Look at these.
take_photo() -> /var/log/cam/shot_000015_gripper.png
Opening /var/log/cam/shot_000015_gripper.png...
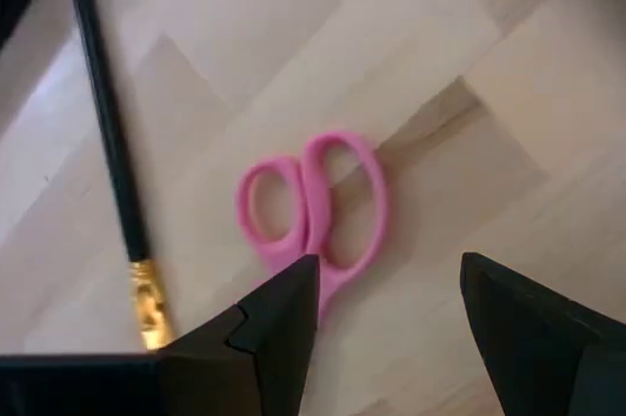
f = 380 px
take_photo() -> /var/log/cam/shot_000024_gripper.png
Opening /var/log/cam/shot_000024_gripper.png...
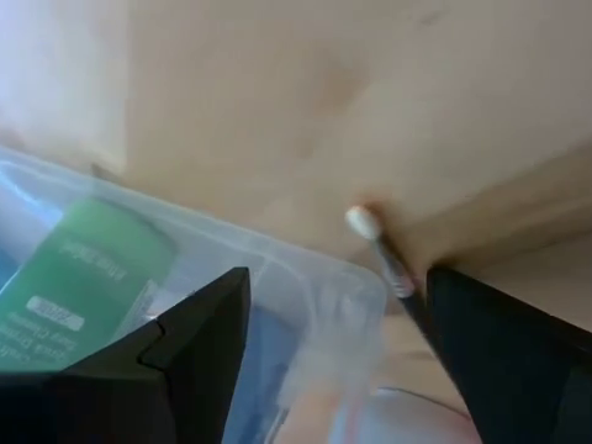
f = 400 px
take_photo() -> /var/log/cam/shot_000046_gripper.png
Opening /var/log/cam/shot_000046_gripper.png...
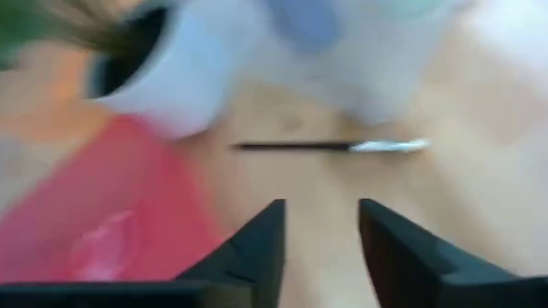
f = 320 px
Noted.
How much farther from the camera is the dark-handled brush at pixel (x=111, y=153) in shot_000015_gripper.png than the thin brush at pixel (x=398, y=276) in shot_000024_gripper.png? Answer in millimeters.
50 mm
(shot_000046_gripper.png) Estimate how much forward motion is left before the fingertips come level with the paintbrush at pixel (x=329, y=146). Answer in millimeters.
120 mm
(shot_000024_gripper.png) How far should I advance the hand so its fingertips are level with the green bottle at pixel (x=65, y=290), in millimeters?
25 mm
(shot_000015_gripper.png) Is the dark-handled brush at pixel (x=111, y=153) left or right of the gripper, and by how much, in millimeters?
120 mm left
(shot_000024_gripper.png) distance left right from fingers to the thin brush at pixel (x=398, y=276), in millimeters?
15 mm right
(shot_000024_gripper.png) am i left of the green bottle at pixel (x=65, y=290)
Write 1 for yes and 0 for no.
0
